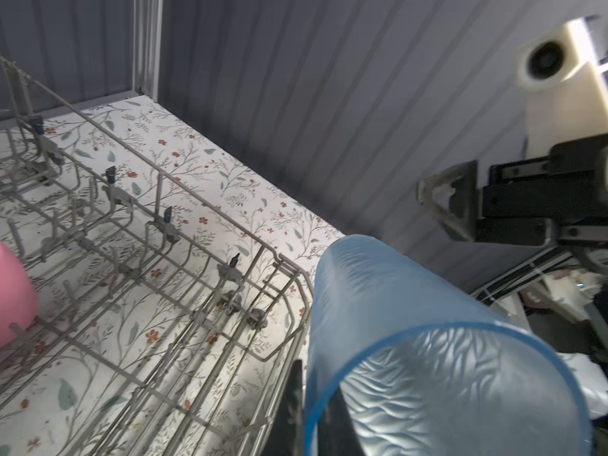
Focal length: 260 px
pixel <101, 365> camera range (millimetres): 307
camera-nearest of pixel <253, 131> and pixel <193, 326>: pixel <193, 326>
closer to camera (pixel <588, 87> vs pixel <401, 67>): pixel <588, 87>
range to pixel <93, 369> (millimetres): 302
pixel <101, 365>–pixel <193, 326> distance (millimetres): 103
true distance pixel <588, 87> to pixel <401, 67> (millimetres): 362
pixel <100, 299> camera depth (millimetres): 346
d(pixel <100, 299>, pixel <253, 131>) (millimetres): 456
